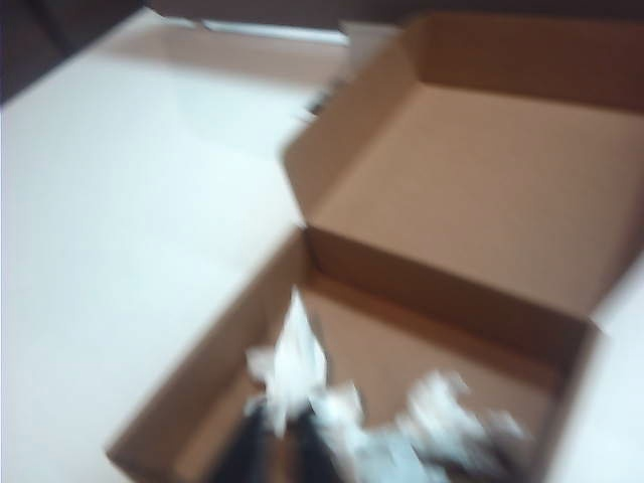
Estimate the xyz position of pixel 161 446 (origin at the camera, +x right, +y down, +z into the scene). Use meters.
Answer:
(-0.029, 0.036, 0.081)

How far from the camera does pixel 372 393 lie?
0.30 m

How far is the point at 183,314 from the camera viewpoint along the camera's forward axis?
14.86 inches

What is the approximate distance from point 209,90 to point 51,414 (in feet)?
1.40

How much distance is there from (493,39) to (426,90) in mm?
65

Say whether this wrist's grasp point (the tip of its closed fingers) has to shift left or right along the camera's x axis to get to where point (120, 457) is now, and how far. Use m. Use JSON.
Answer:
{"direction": "left", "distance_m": 0.106}

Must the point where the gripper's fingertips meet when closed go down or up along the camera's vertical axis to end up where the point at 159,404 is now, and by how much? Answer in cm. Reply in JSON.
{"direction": "down", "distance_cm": 5.9}

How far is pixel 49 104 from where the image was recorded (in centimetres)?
69.7

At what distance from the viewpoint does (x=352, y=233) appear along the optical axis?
31.1 cm

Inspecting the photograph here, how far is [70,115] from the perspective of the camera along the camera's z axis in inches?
25.83

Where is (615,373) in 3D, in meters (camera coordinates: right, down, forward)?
(0.172, 0.080, 0.274)

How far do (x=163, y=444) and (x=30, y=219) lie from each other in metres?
0.53

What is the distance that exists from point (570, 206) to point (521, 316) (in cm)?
7.8

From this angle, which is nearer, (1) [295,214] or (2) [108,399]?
(2) [108,399]

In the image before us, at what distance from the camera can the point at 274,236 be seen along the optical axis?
1.344 ft

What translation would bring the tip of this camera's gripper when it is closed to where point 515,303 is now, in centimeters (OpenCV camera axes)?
(11.5, -0.2, 16.2)

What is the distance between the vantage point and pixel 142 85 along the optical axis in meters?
0.67

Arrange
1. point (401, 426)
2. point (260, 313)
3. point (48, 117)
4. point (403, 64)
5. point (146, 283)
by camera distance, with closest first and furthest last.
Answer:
1. point (401, 426)
2. point (260, 313)
3. point (403, 64)
4. point (146, 283)
5. point (48, 117)

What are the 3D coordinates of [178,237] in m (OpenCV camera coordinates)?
(-0.142, -0.002, 0.437)

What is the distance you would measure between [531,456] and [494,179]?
6.74 inches

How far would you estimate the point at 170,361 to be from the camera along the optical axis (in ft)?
1.15

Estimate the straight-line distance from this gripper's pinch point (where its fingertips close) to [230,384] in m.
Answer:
0.24

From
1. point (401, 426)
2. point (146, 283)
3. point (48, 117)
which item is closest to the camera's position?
point (401, 426)

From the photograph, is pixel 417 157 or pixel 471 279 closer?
pixel 471 279

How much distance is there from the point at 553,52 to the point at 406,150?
126 millimetres

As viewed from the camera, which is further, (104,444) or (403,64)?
(403,64)

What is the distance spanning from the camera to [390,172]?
341 millimetres
